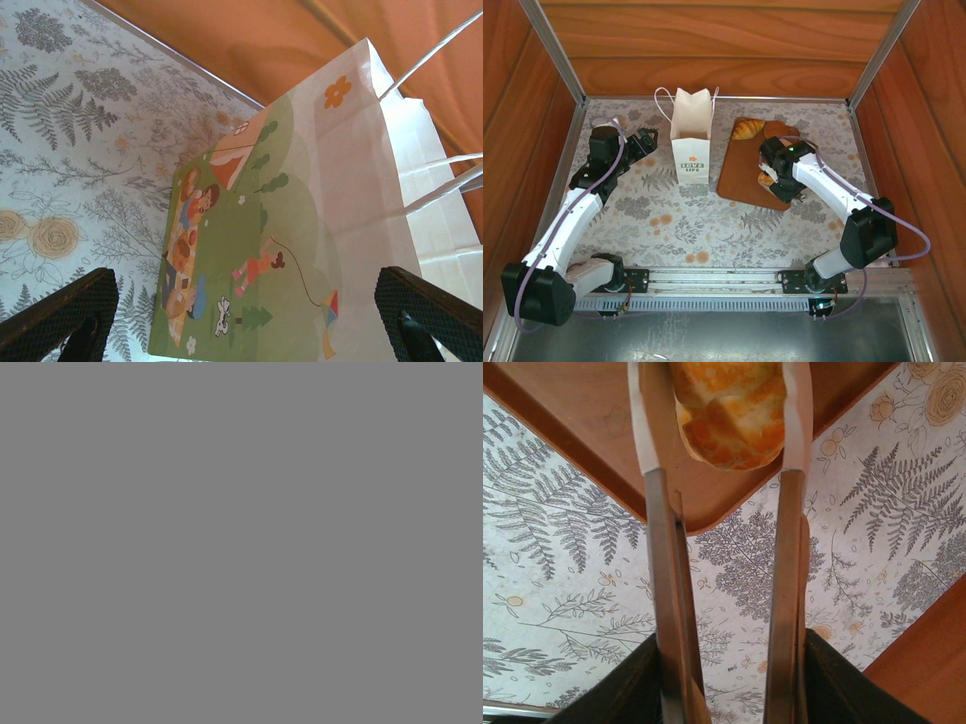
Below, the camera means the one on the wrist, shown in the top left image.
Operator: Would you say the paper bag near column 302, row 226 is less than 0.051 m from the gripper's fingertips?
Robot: No.
